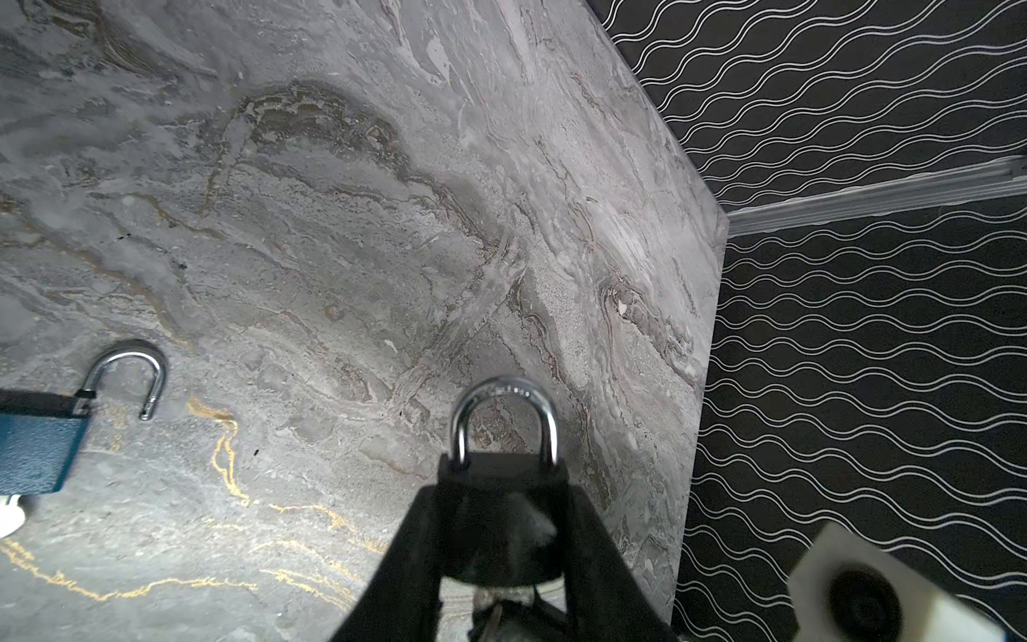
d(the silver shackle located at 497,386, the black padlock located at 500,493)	22 millimetres
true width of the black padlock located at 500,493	31 millimetres
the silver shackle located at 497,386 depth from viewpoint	85 millimetres
